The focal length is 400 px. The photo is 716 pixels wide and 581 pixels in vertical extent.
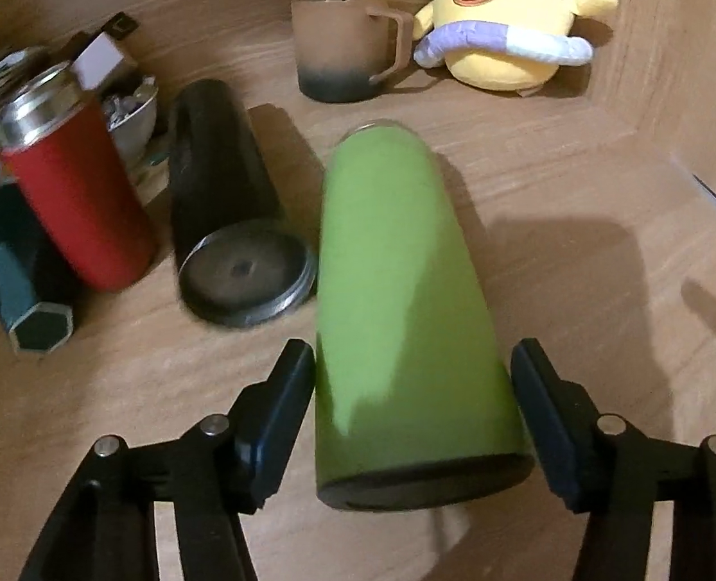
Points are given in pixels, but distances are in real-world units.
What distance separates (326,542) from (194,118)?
0.774 ft

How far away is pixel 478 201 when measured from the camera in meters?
0.24

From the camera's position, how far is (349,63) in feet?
0.97

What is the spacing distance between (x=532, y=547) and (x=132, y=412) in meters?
0.18

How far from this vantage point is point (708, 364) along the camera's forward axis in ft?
0.47

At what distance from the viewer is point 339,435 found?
3.68 inches

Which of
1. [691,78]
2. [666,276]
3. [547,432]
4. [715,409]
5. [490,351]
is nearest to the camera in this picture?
[547,432]

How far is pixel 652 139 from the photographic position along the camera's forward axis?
277 mm

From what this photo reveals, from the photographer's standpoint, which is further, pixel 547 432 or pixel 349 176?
pixel 349 176

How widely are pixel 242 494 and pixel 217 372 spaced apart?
0.377 ft

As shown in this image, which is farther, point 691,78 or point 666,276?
point 691,78

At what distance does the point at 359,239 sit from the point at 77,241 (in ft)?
0.52

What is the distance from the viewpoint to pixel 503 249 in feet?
0.69

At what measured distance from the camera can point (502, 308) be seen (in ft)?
0.60

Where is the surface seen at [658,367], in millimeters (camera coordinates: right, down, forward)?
(145, 43, 151)

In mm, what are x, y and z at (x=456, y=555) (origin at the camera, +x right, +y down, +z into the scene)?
(32, 98, 118)

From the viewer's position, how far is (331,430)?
9.7cm
